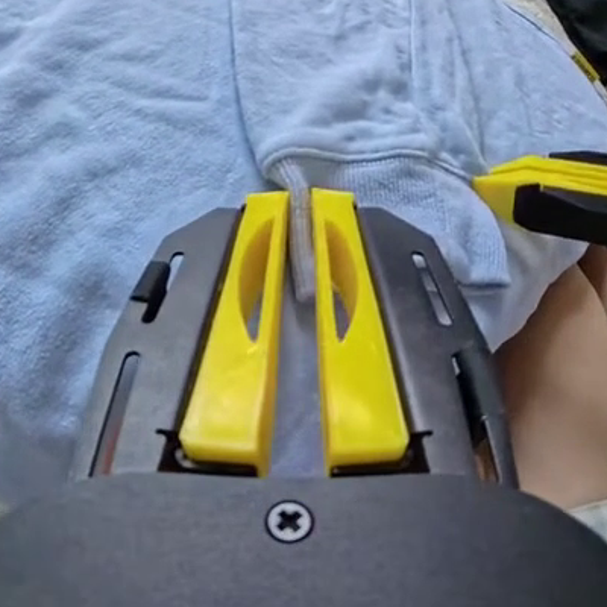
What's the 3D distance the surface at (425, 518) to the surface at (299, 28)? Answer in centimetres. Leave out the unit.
30.8
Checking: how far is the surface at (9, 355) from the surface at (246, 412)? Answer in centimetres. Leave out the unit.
14.6
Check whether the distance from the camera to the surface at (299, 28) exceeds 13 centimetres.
Yes
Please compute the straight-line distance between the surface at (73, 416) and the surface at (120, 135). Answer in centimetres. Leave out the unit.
14.2
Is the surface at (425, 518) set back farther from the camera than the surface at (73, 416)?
No
